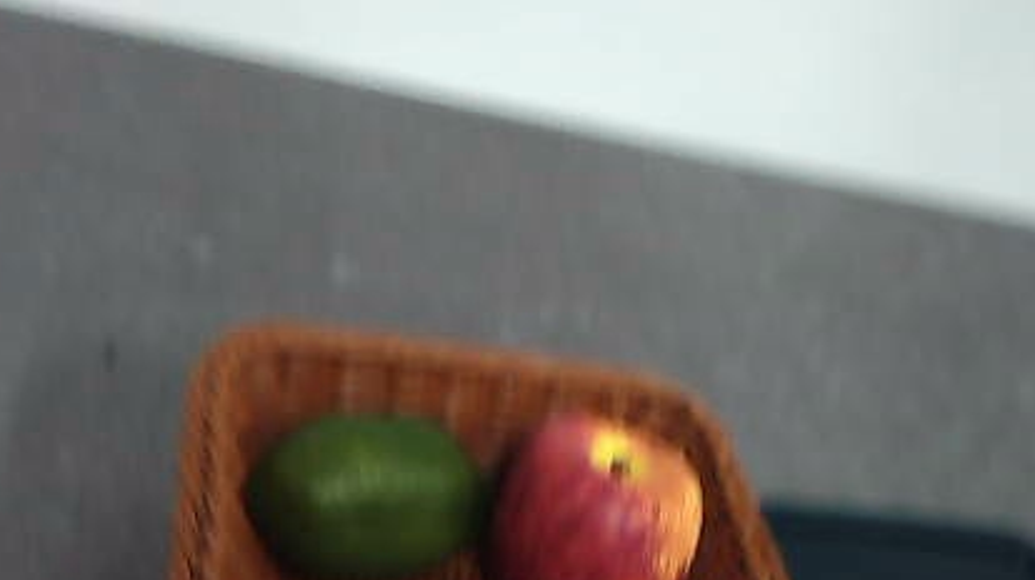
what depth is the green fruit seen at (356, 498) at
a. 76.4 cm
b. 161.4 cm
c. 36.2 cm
c
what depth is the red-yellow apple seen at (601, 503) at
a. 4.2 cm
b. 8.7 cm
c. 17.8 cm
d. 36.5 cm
d
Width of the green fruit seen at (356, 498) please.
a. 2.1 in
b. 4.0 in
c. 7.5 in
a
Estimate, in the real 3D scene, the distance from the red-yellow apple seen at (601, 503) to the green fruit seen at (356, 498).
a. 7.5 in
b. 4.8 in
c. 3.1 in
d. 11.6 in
c
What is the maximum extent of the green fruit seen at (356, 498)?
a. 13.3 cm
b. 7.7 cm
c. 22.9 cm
b
